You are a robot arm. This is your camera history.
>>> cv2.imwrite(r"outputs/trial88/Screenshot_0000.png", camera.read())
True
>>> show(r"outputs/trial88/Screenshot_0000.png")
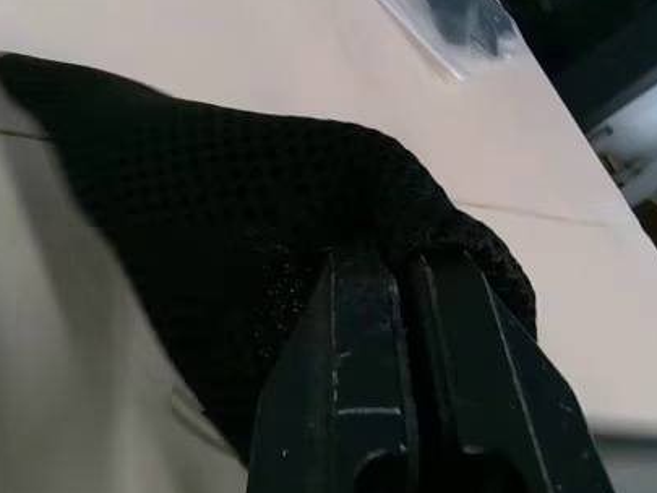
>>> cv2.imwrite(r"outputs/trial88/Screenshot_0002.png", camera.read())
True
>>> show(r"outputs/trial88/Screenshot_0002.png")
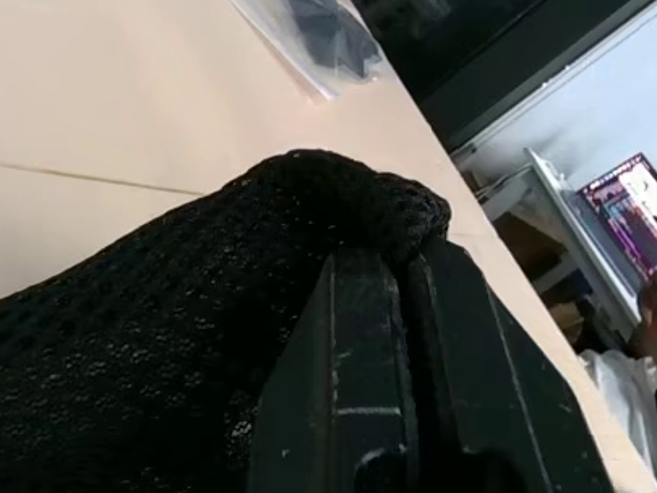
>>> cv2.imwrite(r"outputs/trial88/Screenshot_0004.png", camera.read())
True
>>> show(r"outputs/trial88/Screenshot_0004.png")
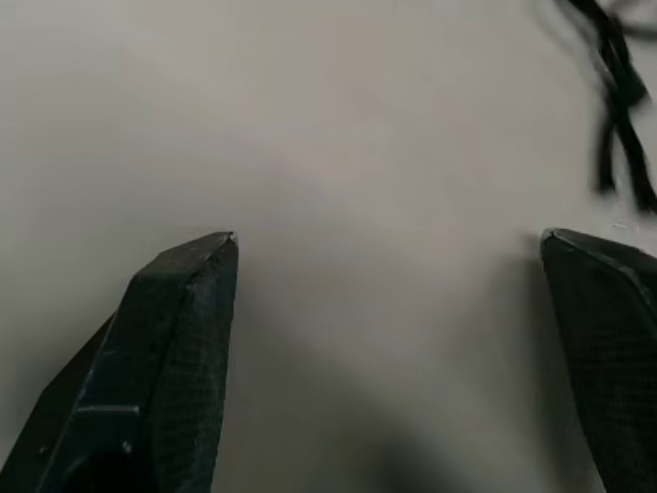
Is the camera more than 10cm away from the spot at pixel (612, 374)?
No
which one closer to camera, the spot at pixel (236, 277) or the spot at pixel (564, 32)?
spot at pixel (236, 277)
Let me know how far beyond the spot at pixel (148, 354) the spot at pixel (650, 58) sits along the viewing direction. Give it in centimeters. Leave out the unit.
5.6
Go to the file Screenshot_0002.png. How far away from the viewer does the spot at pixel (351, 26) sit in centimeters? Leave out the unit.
59.2
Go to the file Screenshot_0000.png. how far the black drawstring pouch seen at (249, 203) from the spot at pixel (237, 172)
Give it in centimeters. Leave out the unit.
0.6
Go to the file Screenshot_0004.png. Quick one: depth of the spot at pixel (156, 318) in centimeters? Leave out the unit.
7.1
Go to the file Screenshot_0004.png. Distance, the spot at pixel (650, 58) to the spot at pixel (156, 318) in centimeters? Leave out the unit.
10.7
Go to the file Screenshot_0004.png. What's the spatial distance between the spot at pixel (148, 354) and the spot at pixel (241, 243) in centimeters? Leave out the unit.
4.0
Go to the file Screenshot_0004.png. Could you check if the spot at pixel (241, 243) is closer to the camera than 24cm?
Yes
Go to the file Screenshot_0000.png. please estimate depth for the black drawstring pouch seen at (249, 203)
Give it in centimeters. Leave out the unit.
11.0
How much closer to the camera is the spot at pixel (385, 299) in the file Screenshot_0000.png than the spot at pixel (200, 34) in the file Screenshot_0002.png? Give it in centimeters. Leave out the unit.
34.8
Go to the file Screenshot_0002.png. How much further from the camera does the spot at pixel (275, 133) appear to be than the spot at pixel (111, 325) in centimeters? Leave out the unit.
31.6
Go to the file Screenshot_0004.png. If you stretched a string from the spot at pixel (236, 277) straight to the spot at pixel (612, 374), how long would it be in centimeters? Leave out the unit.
5.4
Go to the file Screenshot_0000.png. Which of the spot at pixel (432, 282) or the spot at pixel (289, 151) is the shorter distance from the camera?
spot at pixel (432, 282)
